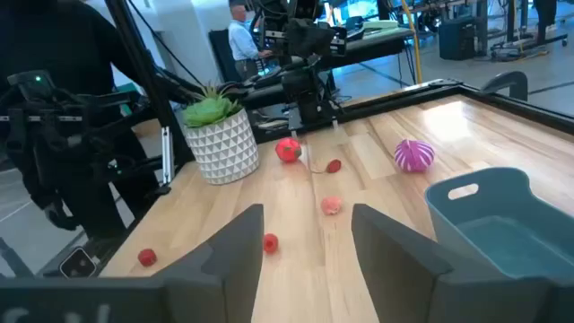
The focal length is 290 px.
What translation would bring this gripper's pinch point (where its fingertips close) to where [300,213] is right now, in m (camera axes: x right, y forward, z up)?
(0.013, 0.322, -0.056)

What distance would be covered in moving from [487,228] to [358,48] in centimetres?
83.1

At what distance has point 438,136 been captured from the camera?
537 mm

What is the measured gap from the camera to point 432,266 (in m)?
0.062

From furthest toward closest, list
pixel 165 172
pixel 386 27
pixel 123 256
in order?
pixel 386 27 > pixel 165 172 > pixel 123 256

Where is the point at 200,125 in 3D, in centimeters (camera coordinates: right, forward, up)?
(-16.0, 55.1, 7.3)

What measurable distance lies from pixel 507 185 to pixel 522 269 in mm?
87

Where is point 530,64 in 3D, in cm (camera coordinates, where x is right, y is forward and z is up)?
(279.1, 326.7, 113.0)

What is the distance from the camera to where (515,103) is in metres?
0.541

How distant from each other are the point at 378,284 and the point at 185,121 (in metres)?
0.535

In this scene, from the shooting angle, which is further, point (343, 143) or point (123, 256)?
point (343, 143)

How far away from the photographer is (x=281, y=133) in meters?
0.766

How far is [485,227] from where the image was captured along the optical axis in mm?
306

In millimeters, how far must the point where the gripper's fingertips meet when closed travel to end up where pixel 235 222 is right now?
34

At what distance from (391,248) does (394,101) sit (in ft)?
2.419

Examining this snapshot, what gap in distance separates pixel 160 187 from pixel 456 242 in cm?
59.7

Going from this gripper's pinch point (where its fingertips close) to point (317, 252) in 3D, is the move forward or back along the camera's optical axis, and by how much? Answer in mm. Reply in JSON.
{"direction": "forward", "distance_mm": 240}

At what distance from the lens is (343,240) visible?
357 mm

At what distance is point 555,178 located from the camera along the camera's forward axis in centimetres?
35.3

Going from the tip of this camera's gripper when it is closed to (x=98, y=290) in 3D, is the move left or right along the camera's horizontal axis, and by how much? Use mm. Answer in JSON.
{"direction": "left", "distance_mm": 33}

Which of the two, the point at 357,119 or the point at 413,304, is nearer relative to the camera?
the point at 413,304

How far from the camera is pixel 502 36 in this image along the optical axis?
12.807 ft

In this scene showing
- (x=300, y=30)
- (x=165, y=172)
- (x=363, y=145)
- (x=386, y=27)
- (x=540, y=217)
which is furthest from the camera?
(x=386, y=27)

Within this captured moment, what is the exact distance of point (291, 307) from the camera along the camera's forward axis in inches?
11.33

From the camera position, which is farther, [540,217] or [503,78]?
[503,78]

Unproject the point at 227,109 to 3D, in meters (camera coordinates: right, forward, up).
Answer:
(-0.114, 0.578, 0.107)

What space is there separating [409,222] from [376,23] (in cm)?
92.3
